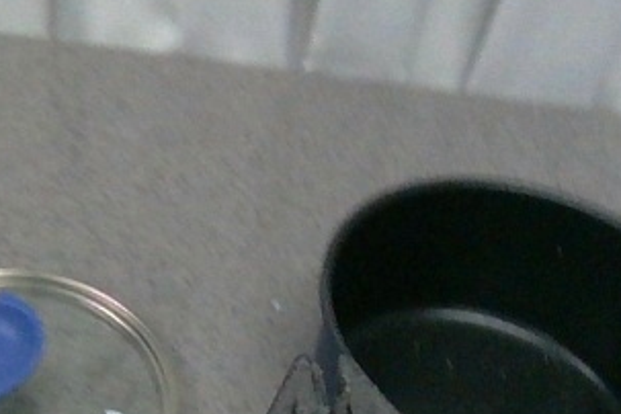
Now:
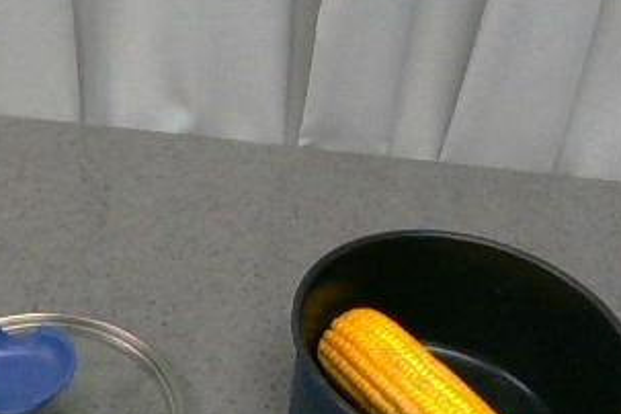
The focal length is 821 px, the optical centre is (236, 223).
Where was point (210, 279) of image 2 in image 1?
[205, 229]
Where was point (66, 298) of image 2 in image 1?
[32, 249]
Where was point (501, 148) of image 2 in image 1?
[536, 79]
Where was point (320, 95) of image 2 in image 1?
[333, 11]
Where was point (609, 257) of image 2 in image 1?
out of view
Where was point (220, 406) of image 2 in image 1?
[221, 389]
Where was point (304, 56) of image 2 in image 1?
out of view
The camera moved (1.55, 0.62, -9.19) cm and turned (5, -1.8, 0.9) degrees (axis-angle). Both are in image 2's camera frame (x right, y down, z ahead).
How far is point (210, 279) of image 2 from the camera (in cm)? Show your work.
Match in image 1: (205, 229)
Lens distortion: small
Corrected for the turn = (205, 229) rotated by (-5, 1.8, -0.9) degrees = (231, 301)
Parallax in y = 301 - 279 = 22 px
Pixels from centre = 301 - 223 = 78 px
Depth = (focal length * move down - pixels from centre * move ahead) / parallax = (821 * 0.62 - 78 * (-9.19)) / 22 = (509.02 - (-716.82)) / 22 = 1225.84 / 22 = 55.7 cm
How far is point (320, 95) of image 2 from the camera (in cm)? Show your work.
Match in image 1: (333, 11)
Lens distortion: small
Corrected for the turn = (333, 11) rotated by (-5, 1.8, -0.9) degrees = (354, 84)
Parallax in x = 354 - 320 = 34 px
Pixels from centre = 354 - 236 = 118 px
Depth = (focal length * move right - pixels from centre * move ahead) / parallax = (821 * 1.55 - 118 * (-9.19)) / 34 = (1272.55 - (-1084.42)) / 34 = 2356.97 / 34 = 69.3 cm
